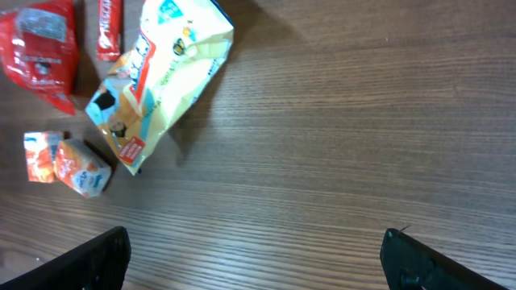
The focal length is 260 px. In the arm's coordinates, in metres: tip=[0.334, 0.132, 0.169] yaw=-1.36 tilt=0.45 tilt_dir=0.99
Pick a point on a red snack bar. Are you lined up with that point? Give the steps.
Red snack bar: pixel (108, 26)
Going straight down, the gripper lands at: (312, 160)
Offset right in the image ≈ -0.247 m
Offset up in the image ≈ 0.149 m
Image right, in the arm's axes = (cos(yaw), sin(yaw)) = (cos(-1.36), sin(-1.36)) = (0.209, -0.978)
Image up, in the arm's axes = (-sin(yaw), cos(yaw)) = (0.978, 0.209)
Move = offset right * image right + offset up * image up = -0.247 * (0.209, -0.978) + 0.149 * (0.978, 0.209) = (0.094, 0.273) m
New position = tip + move = (0.334, 0.132) + (0.094, 0.273) = (0.428, 0.405) m
Distance to move = sqrt(0.094^2 + 0.273^2) = 0.289 m
Lined up (within 0.02 m)? 0.289 >= 0.02, so no
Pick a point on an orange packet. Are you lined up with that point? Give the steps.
Orange packet: pixel (40, 141)
Going straight down, the gripper lands at: (312, 160)
Offset right in the image ≈ -0.367 m
Offset up in the image ≈ 0.006 m
Image right, in the arm's axes = (cos(yaw), sin(yaw)) = (cos(-1.36), sin(-1.36)) = (0.209, -0.978)
Image up, in the arm's axes = (-sin(yaw), cos(yaw)) = (0.978, 0.209)
Move = offset right * image right + offset up * image up = -0.367 * (0.209, -0.978) + 0.006 * (0.978, 0.209) = (-0.071, 0.360) m
New position = tip + move = (0.334, 0.132) + (-0.071, 0.360) = (0.263, 0.492) m
Distance to move = sqrt((-0.071)^2 + 0.360^2) = 0.367 m
Lined up (within 0.02 m)? 0.367 >= 0.02, so no
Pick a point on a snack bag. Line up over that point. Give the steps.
Snack bag: pixel (160, 75)
Going straight down, the gripper lands at: (312, 160)
Offset right in the image ≈ -0.141 m
Offset up in the image ≈ 0.081 m
Image right, in the arm's axes = (cos(yaw), sin(yaw)) = (cos(-1.36), sin(-1.36)) = (0.209, -0.978)
Image up, in the arm's axes = (-sin(yaw), cos(yaw)) = (0.978, 0.209)
Move = offset right * image right + offset up * image up = -0.141 * (0.209, -0.978) + 0.081 * (0.978, 0.209) = (0.050, 0.155) m
New position = tip + move = (0.334, 0.132) + (0.050, 0.155) = (0.384, 0.287) m
Distance to move = sqrt(0.050^2 + 0.155^2) = 0.163 m
Lined up to begin with (within 0.02 m)? 0.163 >= 0.02, so no
